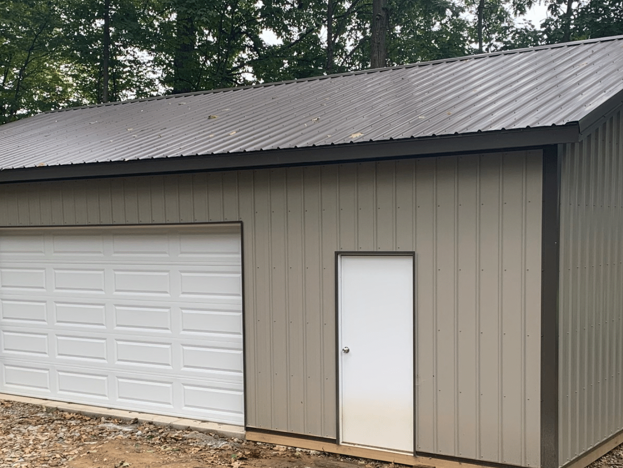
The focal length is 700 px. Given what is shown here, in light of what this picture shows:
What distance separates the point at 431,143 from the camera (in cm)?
515

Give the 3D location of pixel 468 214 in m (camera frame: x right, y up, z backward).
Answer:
(1.19, 0.15, -5.31)

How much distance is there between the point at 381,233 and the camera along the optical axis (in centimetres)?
570

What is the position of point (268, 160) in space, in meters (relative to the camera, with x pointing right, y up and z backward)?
(-0.37, 0.62, -5.94)

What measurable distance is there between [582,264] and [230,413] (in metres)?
3.51

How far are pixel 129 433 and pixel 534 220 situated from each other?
4259 millimetres

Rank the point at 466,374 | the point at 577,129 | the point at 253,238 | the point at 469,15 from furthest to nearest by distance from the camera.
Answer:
the point at 469,15
the point at 253,238
the point at 466,374
the point at 577,129

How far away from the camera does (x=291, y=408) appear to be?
6175mm

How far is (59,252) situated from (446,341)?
14.8 ft

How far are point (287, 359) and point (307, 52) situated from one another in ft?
45.9

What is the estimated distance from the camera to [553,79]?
6316 millimetres

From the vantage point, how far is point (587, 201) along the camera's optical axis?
17.8 feet

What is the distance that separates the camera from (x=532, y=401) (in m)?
5.09

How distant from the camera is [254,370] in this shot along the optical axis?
21.0 feet

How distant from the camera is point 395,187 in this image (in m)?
5.61

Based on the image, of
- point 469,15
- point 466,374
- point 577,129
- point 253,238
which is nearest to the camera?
point 577,129

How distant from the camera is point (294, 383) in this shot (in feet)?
20.2

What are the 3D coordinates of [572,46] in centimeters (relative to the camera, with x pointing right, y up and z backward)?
(289, 207, -771)

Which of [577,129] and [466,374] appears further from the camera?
[466,374]

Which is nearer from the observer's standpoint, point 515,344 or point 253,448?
point 515,344

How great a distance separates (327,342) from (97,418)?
2893mm

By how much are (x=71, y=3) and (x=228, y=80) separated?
163 inches

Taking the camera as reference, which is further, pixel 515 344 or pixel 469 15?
pixel 469 15
